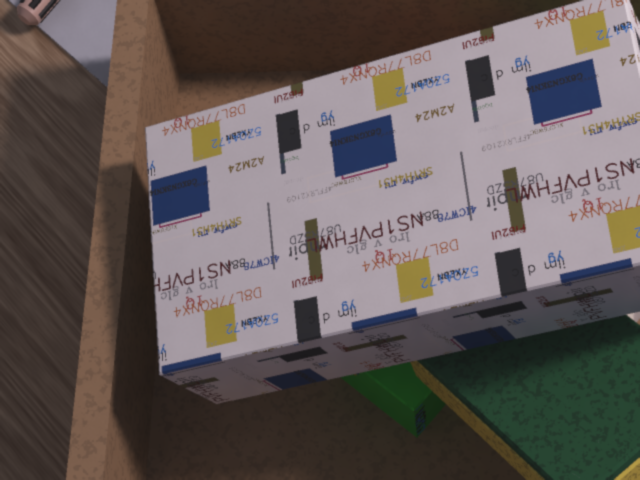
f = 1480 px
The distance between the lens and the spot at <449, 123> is 0.529 m.
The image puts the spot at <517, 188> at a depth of 0.510 m.
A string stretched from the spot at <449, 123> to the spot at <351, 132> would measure 0.038 m.
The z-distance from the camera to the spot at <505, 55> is 0.529 m.
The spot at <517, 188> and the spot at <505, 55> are 0.052 m apart.
